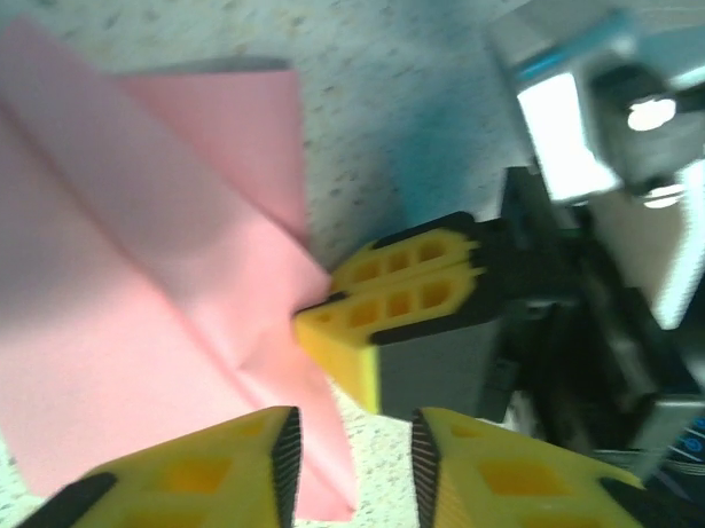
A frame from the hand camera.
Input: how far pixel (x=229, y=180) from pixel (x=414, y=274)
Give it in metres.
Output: 0.064 m
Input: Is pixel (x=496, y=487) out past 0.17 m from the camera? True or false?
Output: False
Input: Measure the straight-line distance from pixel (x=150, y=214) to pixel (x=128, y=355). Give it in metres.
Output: 0.040 m
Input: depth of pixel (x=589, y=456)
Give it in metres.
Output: 0.111 m
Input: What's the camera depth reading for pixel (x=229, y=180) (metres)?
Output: 0.128 m
